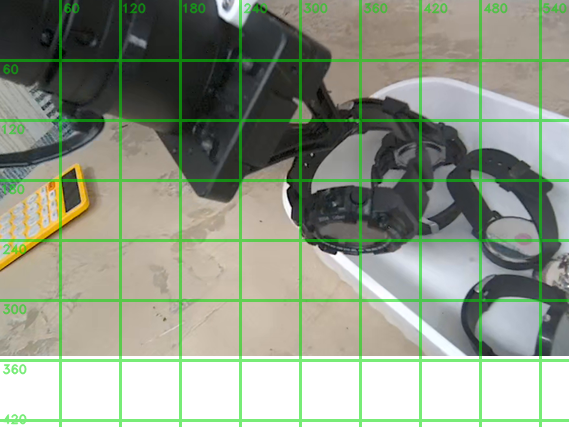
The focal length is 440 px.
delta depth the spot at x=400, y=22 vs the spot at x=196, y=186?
Approx. 38.5 cm
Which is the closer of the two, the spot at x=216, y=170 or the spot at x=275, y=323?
The spot at x=216, y=170
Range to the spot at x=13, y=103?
Approx. 63.8 cm
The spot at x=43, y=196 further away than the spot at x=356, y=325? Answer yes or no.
Yes
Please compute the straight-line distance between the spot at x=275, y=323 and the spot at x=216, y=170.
Approx. 19.6 cm
